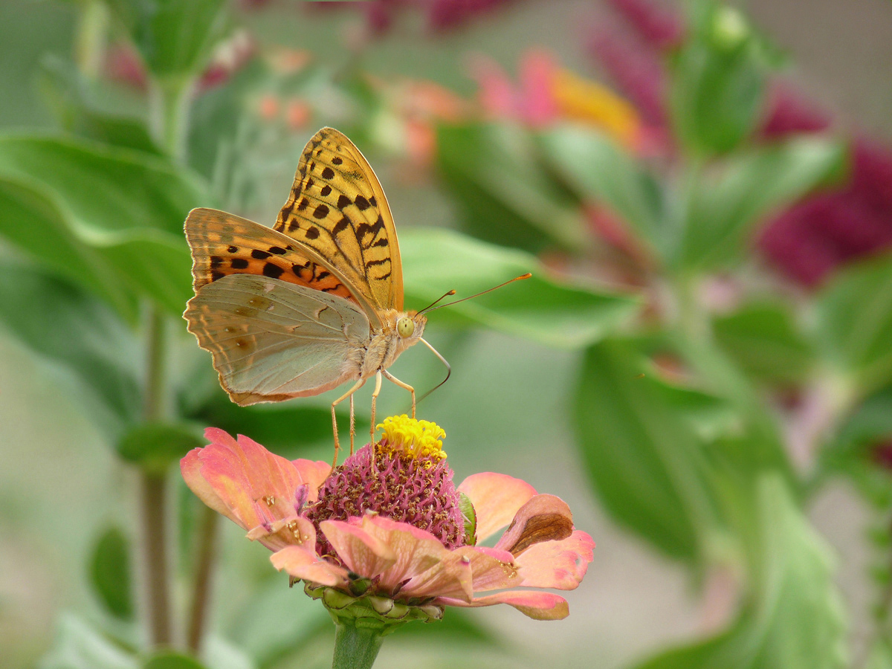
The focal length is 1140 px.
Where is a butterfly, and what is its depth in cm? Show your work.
Pixel: (303, 288)
Edge pixels: (273, 401), (343, 135)
Apparent size = √((343 - 273)² + (401 - 135)²) = 275 px
Actual size ≈ 3.9 cm
Distance from the camera = focal length · actual size / apparent size = 1140 · 3.9 / 275 = 16.2 cm
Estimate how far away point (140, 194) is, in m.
0.212
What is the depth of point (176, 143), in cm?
22.8
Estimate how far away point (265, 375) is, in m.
0.164
